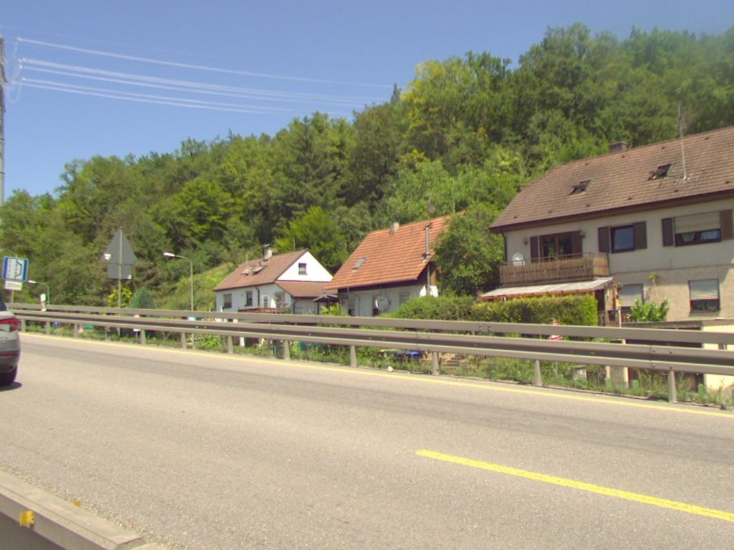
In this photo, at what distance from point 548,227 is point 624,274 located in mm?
4582

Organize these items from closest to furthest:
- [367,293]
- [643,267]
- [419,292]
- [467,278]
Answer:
[643,267], [467,278], [419,292], [367,293]

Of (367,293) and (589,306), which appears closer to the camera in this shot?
(589,306)

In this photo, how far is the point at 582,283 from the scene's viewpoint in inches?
1198

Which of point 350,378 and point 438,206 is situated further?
point 438,206

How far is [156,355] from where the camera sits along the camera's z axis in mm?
15469

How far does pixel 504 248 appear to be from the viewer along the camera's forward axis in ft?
128

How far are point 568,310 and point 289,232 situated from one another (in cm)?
4921

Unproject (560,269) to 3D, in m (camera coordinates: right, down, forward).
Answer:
(9.02, -0.21, 31.05)

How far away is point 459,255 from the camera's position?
39.7m

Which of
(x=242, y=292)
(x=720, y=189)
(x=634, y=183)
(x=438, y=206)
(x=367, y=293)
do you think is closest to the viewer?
(x=720, y=189)

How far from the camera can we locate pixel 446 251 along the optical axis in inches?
1520

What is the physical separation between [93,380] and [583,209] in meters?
26.0

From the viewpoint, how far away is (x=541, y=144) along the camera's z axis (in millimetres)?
66772

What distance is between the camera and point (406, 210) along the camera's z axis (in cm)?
5574

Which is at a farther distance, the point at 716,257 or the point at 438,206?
the point at 438,206

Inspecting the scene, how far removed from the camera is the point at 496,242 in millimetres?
39476

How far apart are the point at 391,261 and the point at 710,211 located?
22.0 metres

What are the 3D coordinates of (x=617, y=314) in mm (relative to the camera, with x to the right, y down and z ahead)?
(10911, 1653, 28922)

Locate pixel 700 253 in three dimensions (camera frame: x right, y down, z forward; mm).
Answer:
(13981, -884, 27831)

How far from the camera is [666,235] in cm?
2890

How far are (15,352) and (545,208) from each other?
2957 centimetres

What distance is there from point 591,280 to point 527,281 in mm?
3377
